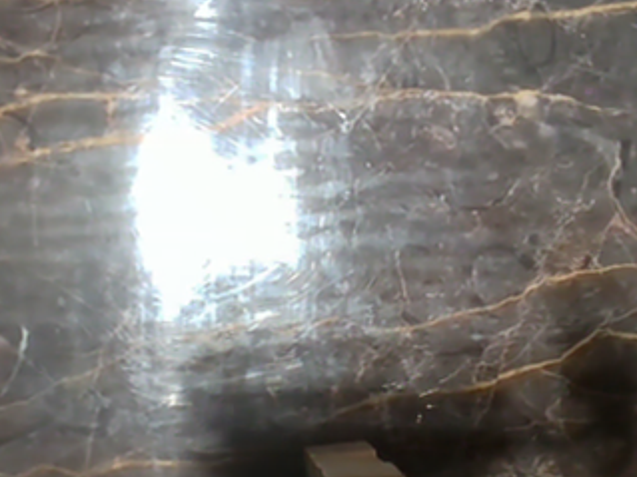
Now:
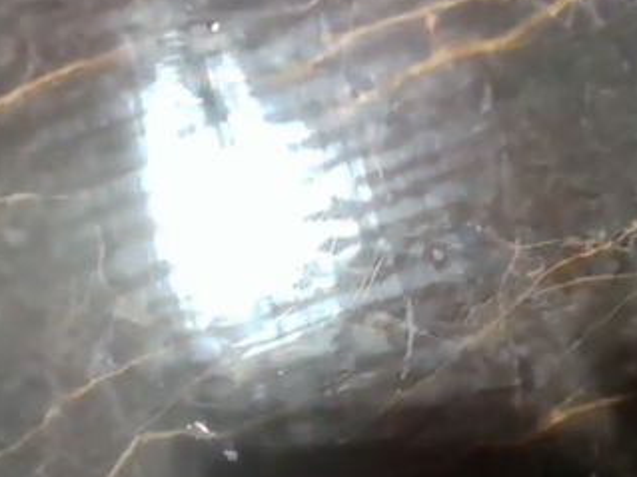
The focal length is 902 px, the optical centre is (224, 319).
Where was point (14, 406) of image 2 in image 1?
out of view
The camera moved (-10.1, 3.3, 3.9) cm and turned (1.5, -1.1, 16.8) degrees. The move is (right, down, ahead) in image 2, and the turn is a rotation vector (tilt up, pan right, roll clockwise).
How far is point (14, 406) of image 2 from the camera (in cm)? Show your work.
In image 1: out of view, so can't triangulate
Depth by eye ≈ 24.3 cm
